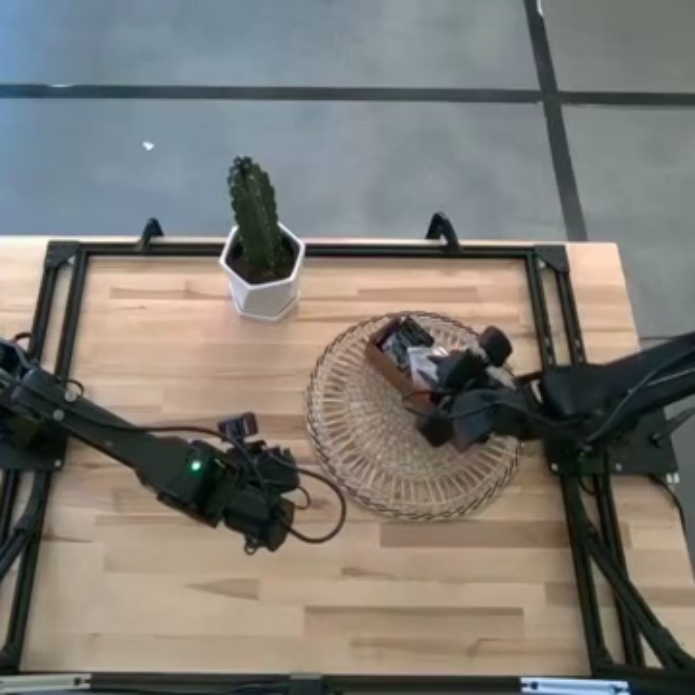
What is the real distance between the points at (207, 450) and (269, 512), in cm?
9.9
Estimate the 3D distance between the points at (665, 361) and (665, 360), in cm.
0.2
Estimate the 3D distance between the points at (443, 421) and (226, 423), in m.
0.30
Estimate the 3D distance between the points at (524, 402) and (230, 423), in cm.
38.4
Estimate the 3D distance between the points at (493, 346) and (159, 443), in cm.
48.9
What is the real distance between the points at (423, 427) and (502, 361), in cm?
15.8
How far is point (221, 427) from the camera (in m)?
0.85
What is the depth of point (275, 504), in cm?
70.3
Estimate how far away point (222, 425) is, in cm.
85.1
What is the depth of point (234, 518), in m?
0.71
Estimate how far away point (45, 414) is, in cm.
64.0
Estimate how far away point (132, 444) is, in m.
0.67
